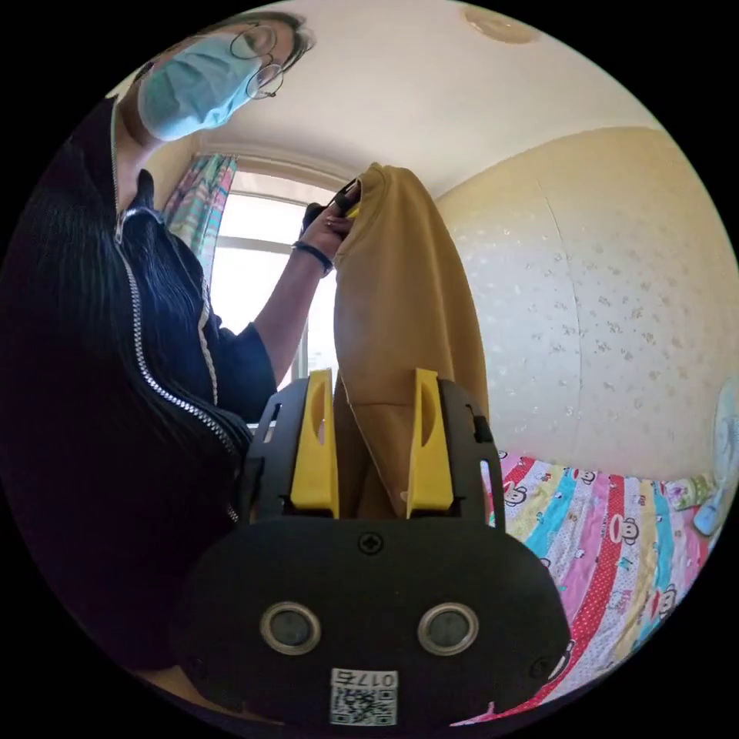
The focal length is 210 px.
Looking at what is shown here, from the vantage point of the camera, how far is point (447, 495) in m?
0.061

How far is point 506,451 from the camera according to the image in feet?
4.668

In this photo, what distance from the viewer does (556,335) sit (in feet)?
3.579

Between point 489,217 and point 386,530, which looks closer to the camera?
point 386,530

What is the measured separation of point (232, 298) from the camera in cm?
133.6

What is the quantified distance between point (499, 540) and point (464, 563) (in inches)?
0.49

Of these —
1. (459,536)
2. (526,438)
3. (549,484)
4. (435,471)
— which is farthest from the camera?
(526,438)

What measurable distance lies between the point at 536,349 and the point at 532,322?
19.4cm

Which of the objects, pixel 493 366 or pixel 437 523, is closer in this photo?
pixel 437 523

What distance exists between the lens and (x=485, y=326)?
1.563 metres

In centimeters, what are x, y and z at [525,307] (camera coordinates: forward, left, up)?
(126.9, -111.5, 51.0)

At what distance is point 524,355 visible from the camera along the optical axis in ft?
4.298

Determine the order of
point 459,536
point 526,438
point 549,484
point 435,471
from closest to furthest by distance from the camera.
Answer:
point 459,536 → point 435,471 → point 549,484 → point 526,438

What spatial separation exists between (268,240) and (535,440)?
8.488 ft

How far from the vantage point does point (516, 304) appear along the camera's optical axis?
1325 millimetres

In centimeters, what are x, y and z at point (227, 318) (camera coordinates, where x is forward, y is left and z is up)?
(132.8, 104.0, 43.5)

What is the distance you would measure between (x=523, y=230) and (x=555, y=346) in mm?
916

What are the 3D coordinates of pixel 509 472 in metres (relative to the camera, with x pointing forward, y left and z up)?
(1.118, -0.878, -0.591)

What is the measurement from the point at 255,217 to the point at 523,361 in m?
2.444

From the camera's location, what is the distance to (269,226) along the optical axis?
1468mm

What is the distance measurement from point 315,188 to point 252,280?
1.008m

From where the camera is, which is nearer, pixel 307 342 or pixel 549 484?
pixel 549 484

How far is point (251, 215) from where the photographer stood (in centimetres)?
137.1
